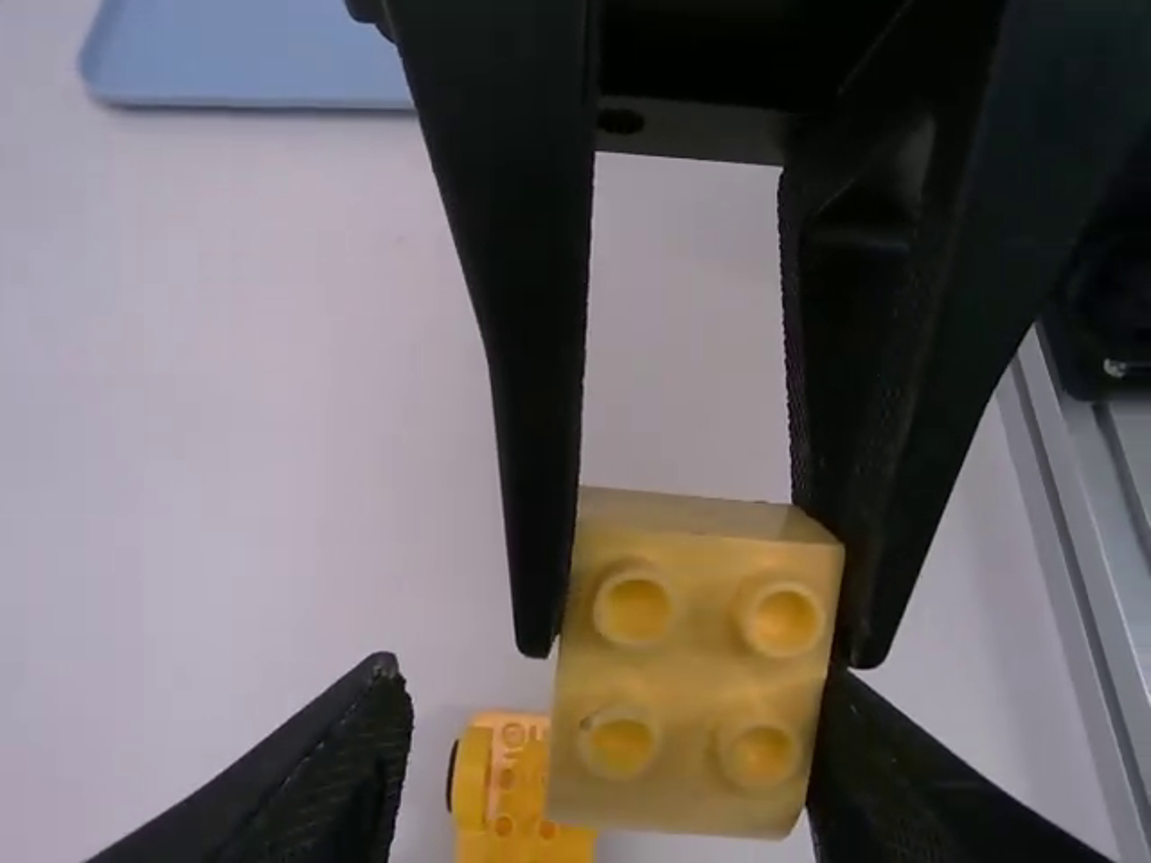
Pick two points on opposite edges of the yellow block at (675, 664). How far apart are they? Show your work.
Actual size ≈ 3.1 cm
Endpoints: (560, 648), (822, 685)
Size in the image = √((822 - 560)² + (685 - 648)²) = 265 px
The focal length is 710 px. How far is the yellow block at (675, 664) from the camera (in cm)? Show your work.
Depth = focal length · actual size / size in the image = 710 · 3.1 / 265 = 8.3 cm
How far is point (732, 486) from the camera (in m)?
0.337
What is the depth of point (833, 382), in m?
0.099
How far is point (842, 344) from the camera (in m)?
0.101
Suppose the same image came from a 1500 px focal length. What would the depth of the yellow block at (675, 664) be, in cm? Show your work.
Depth = focal length · actual size / size in the image = 1500 · 3.1 / 265 = 17.5 cm
